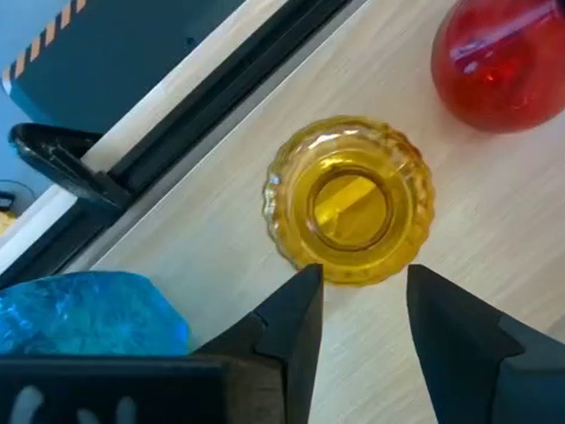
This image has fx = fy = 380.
alignment move for the red vase at (517,47)? Roughly is fine.
6 cm to the right, 7 cm up.

Looking at the wrist camera feed, what's the up/down separation between the small yellow vase at (350,193) and the gripper's pointing line? Roughly is fine.
2 cm up.

Still short of the small yellow vase at (350,193) after the jaws advance 1 cm straight ahead? Write 1 for yes and 0 for no.
1

